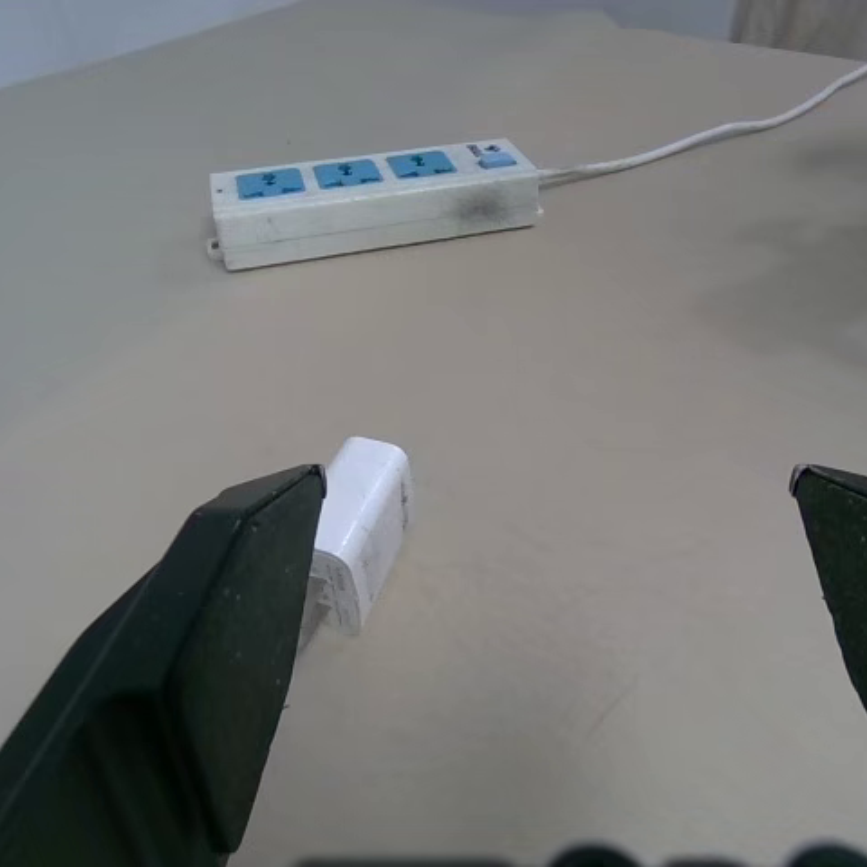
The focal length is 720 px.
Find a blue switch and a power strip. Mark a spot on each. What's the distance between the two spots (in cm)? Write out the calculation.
Blue switch: pixel (494, 161), depth ≈ 39.3 cm
Power strip: pixel (297, 212), depth ≈ 36.0 cm
Offset in the image plane ≈ 10.7 cm
Depth offset = 39.3 - 36.0 = 3.3 cm
Straight-line distance = √(offset in the image plane² + depth offset²) = √(10.7² + 3.3²) = 11.2 cm
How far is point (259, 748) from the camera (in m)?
0.076
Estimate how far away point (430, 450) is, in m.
0.277
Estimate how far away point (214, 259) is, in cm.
38.4
